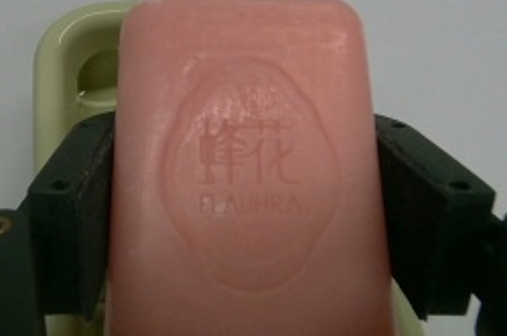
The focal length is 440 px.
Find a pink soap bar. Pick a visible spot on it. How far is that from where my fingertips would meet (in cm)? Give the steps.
Where the fingertips would meet: at (228, 148), depth ~ 11.4 cm
Pink soap bar: at (248, 272), depth ~ 7.4 cm
Forward = object depth - fingertip depth = 7.4 - 11.4 = -4.0 cm
Right of the fingertips ~ 0.0 cm
Down from the fingertips ~ 1.8 cm
Distance = sqrt(forward**2 + right**2 + down**2) = sqrt((-4.0)**2 + 0.0**2 + 1.8**2) = 4.4 cm
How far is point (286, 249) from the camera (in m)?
0.075
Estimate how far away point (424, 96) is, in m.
0.162
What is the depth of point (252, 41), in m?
0.084
